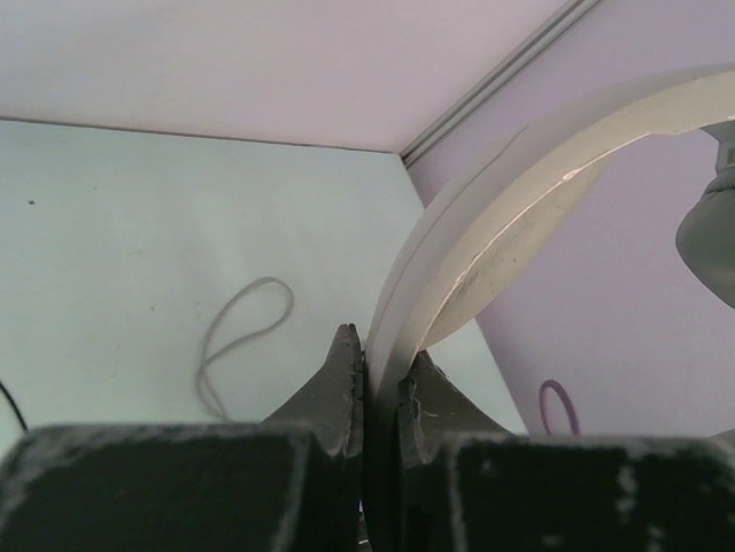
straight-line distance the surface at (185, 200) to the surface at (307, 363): 0.27 m
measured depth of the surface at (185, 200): 0.66 m
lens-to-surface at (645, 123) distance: 0.09 m
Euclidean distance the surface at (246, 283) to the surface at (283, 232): 0.11 m
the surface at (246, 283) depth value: 0.67 m
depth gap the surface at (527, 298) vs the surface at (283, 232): 0.17 m
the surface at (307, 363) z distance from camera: 0.67 m
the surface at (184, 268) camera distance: 0.62 m
